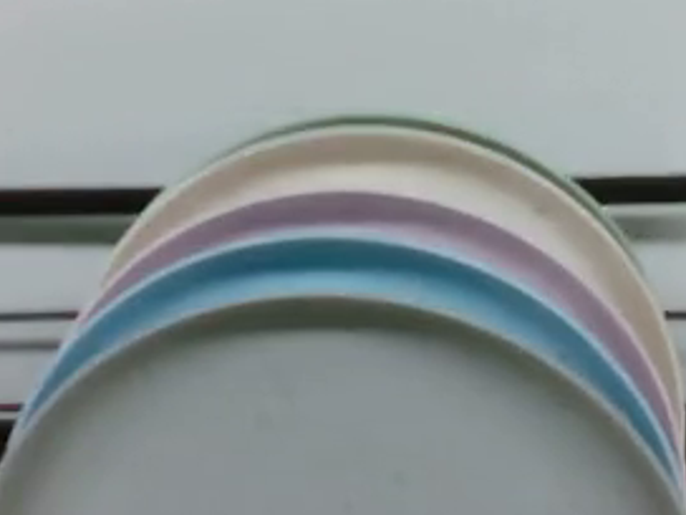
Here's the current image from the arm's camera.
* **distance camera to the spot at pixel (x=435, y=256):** 14.9 in
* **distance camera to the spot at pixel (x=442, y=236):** 15.5 in
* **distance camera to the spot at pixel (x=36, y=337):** 26.2 in
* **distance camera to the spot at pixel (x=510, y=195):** 17.1 in
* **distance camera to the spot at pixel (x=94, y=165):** 24.5 in
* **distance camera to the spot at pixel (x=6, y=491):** 15.3 in
